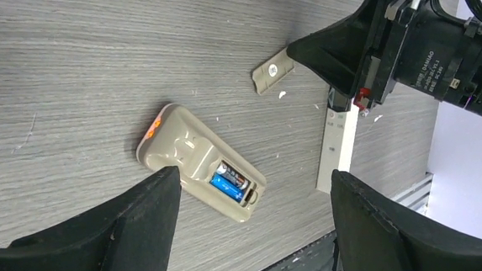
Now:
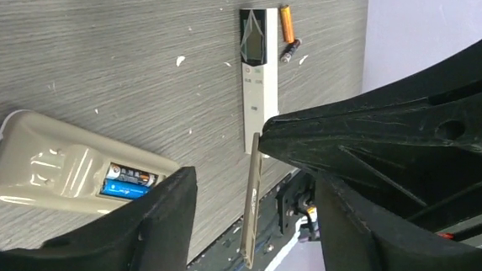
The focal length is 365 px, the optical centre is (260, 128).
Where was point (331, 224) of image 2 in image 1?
on the gripper
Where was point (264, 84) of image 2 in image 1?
[344, 129]
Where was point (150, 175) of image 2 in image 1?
[245, 180]
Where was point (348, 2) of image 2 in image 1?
hidden
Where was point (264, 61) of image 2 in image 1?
[348, 108]
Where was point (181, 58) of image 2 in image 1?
[283, 93]
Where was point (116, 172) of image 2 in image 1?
[223, 169]
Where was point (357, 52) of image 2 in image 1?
[428, 123]
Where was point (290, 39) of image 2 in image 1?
hidden
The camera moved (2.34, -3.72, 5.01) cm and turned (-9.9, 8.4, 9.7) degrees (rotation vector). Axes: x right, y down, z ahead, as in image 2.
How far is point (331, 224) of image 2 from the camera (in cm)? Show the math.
Match in image 1: it moves with the camera, so can't triangulate
Depth: about 11.5 cm
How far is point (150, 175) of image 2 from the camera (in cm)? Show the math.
Match in image 1: (245, 180)
Lens distortion: small
With the camera's turn undone = (245, 180) rotated by (9.9, -8.4, -9.7) degrees = (195, 123)
Disparity in y = 123 - 175 = -52 px
Pixels from centre = 123 - 128 = -5 px
Depth = (focal length * move down - pixels from centre * move ahead) / disparity = (365 * (-3.72) - (-5) * 5.01) / (-52) = (-1357.8 - (-25.05)) / (-52) = -1332.75 / (-52) = 25.6 cm
